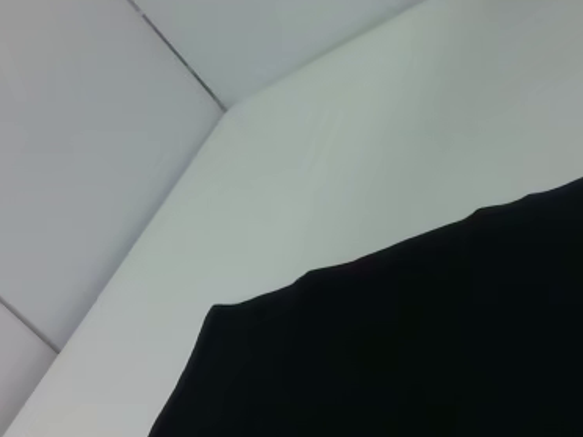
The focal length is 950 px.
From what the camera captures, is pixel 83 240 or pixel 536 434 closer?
pixel 536 434

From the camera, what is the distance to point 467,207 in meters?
0.629

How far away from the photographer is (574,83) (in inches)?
25.88

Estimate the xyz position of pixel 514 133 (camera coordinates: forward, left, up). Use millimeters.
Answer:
(659, -156, 59)

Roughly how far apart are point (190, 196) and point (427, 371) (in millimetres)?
563

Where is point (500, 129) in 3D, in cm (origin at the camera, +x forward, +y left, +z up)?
(67.9, -15.0, 6.4)

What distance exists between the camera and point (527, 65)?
72.8 cm

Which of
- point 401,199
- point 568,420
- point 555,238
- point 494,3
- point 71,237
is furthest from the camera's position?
point 71,237

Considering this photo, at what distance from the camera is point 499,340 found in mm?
505

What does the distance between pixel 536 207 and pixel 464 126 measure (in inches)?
6.42

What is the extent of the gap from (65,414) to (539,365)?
48.8 centimetres

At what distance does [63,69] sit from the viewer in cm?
104.6

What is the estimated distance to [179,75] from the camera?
3.812 feet

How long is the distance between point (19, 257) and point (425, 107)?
1.461 ft

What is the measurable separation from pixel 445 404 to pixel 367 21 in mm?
634

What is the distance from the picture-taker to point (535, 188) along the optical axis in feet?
1.939

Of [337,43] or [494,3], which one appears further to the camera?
[337,43]

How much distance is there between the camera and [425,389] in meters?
0.517

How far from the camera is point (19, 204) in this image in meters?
0.981

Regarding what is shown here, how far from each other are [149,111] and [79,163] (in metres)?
0.124

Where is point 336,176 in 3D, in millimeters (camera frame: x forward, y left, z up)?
(816, -39, 37)

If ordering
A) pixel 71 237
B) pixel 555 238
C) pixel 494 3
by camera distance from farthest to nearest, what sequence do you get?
pixel 71 237, pixel 494 3, pixel 555 238

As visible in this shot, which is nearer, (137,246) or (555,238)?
(555,238)
